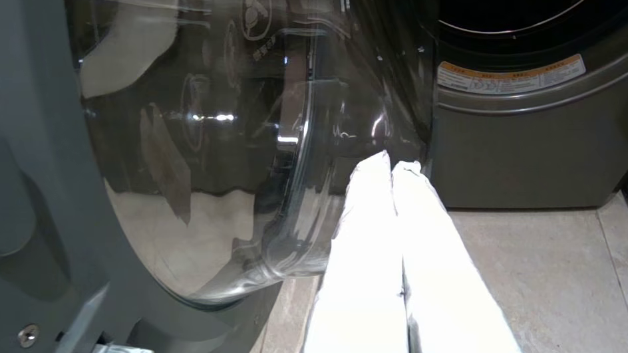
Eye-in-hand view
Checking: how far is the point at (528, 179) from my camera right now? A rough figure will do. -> 0.81 meters
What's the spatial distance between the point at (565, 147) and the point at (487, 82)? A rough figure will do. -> 0.21 meters
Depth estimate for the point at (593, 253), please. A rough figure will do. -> 0.82 meters
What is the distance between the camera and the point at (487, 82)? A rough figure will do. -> 0.68 meters
